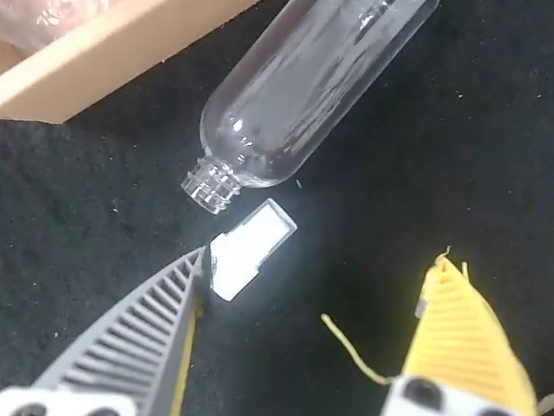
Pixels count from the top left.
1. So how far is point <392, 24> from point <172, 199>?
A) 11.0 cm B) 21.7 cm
A) 11.0 cm
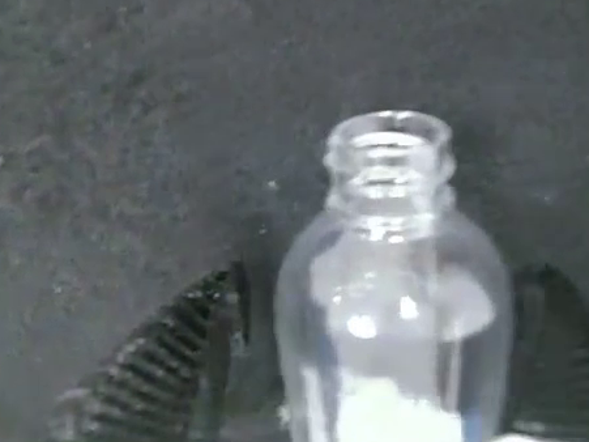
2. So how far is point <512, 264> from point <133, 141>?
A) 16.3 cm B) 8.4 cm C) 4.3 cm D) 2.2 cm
B) 8.4 cm
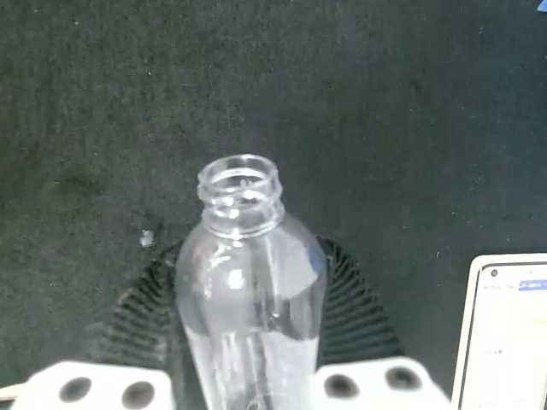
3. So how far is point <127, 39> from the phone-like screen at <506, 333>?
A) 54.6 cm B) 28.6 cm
B) 28.6 cm
